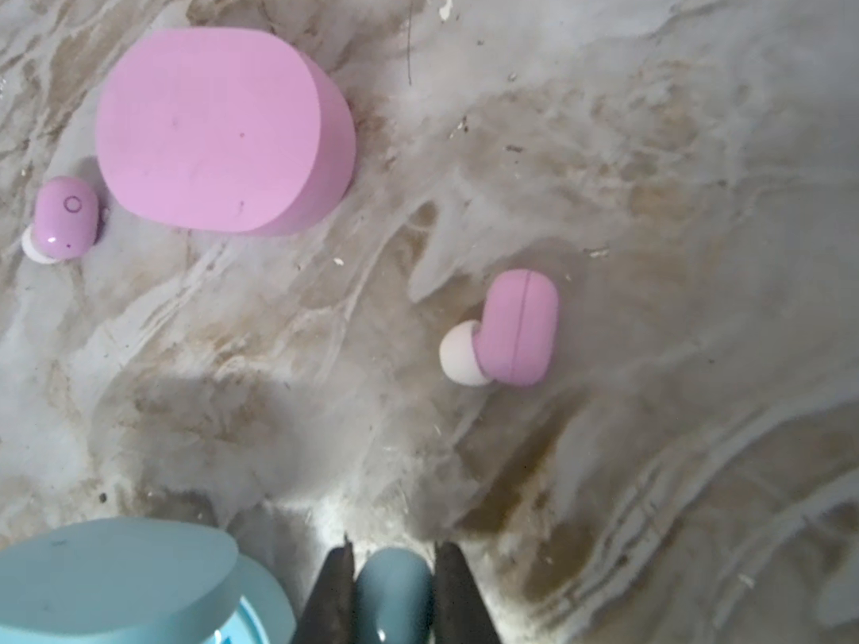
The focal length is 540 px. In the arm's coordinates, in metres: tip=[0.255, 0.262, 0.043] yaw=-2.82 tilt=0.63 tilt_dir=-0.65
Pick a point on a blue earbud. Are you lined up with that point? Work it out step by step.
Blue earbud: at (391, 622)
Going straight down, the gripper lands at: (387, 573)
Gap right in the image ≈ 0.004 m
Gap up in the image ≈ -0.003 m
Image right, in the arm's axes = (cos(yaw), sin(yaw)) = (cos(-2.82), sin(-2.82)) = (-0.949, -0.316)
Image up, in the arm's axes = (-sin(yaw), cos(yaw)) = (0.316, -0.949)
Move = gap right * image right + gap up * image up = 0.004 * (-0.949, -0.316) + (-0.003) * (0.316, -0.949) = (-0.005, 0.002) m
Goal = tip + move = (0.255, 0.262) + (-0.005, 0.002) = (0.250, 0.264) m
Length of the move = sqrt((-0.005)^2 + 0.002^2) = 0.005 m
Lined up (within 0.02 m)? 0.005 < 0.02, so yes
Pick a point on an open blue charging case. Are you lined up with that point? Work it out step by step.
Open blue charging case: at (94, 594)
Going straight down, the gripper lands at: (387, 573)
Gap right in the image ≈ -0.054 m
Gap up in the image ≈ -0.006 m
Image right, in the arm's axes = (cos(yaw), sin(yaw)) = (cos(-2.82), sin(-2.82)) = (-0.949, -0.316)
Image up, in the arm's axes = (-sin(yaw), cos(yaw)) = (0.316, -0.949)
Move = gap right * image right + gap up * image up = -0.054 * (-0.949, -0.316) + (-0.006) * (0.316, -0.949) = (0.049, 0.023) m
Goal = tip + move = (0.255, 0.262) + (0.049, 0.023) = (0.304, 0.285) m
Length of the move = sqrt(0.049^2 + 0.023^2) = 0.054 m
Lined up (within 0.02 m)? 0.054 >= 0.02, so no
